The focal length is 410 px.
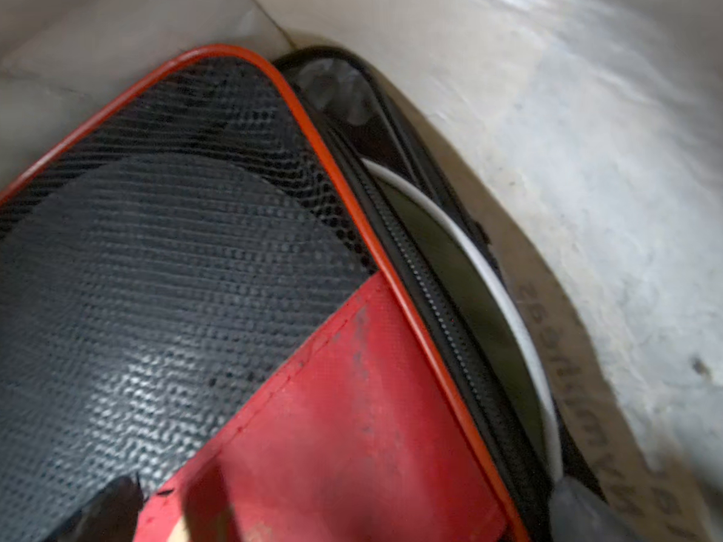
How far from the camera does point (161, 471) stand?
121mm

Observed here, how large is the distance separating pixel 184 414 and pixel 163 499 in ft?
0.07

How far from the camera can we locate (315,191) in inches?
4.81

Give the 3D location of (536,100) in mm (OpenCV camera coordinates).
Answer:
(44, -40, 105)

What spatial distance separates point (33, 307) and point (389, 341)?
0.416 feet

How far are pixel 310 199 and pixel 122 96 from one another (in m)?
0.08

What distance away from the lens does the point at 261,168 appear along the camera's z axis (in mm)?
128

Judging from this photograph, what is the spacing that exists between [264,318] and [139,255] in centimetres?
4.8

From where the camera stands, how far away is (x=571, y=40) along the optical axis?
0.09m

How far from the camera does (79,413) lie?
129 millimetres

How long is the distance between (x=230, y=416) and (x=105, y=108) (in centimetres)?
10.7

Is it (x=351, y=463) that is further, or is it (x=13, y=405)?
(x=13, y=405)

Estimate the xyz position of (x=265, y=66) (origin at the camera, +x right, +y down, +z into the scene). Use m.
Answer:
(-0.030, -0.059, 0.123)

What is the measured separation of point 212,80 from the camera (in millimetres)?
130

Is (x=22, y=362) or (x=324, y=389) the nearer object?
(x=324, y=389)

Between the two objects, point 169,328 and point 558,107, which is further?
point 169,328

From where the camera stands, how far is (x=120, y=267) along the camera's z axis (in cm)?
13.2

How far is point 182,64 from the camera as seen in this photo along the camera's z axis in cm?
13.0

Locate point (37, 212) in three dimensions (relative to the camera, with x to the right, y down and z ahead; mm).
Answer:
(-121, -20, 144)

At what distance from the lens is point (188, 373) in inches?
4.89

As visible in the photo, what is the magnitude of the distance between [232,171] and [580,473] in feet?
0.43
